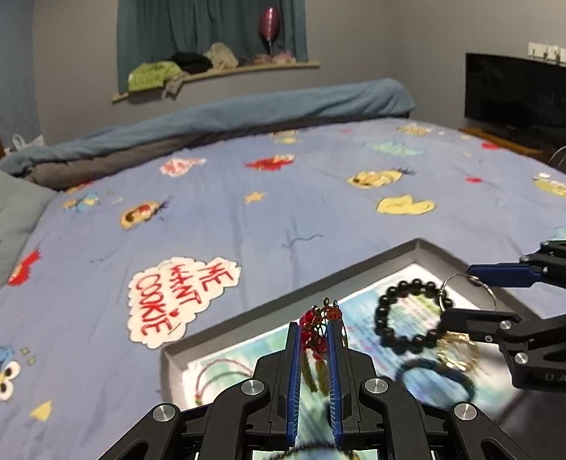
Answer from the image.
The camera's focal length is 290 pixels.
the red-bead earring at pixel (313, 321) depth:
13 cm
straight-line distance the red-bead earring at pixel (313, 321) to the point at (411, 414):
8 cm
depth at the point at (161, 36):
202 cm
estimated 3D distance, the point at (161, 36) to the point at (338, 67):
160 cm
